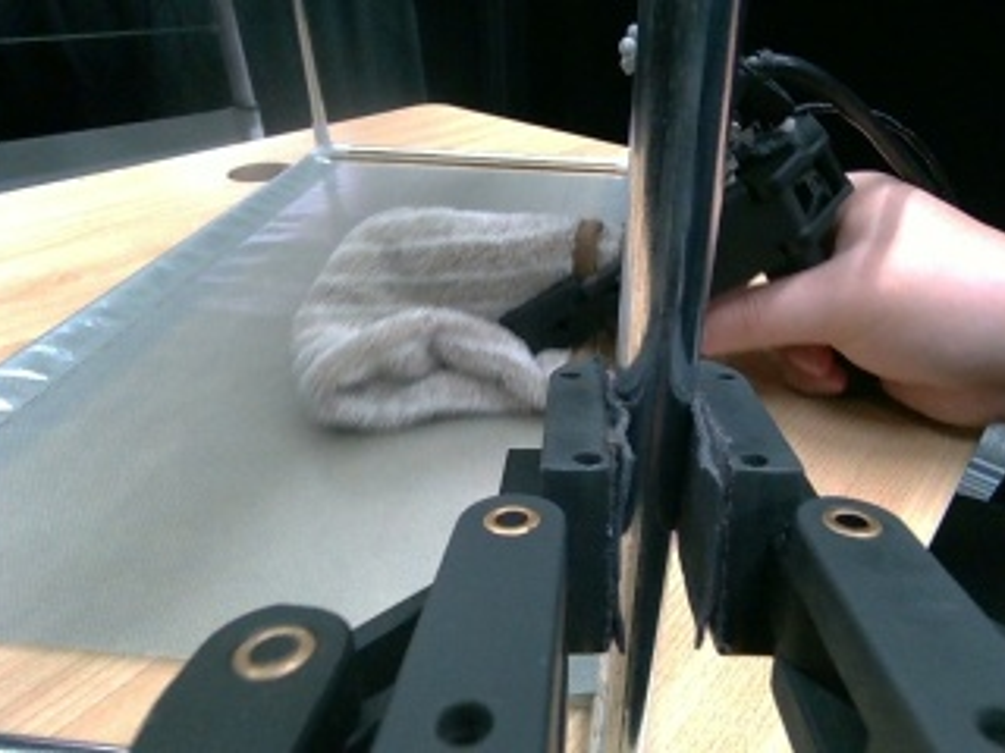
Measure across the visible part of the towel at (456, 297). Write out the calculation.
Real size ≈ 8.1 cm
Opposite edges: (456, 208), (456, 412)
Apparent size = 412 − 208 = 204 px
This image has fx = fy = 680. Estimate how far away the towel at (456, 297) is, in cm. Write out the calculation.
Distance = focal length × real size ÷ apparent size = 680 × 8.1 ÷ 204 = 27.0 cm
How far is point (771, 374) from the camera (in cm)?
30.9
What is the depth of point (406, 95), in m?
2.325
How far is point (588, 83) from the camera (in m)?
1.448
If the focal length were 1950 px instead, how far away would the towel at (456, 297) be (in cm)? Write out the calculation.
Distance = focal length × real size ÷ apparent size = 1950 × 8.1 ÷ 204 = 77.4 cm
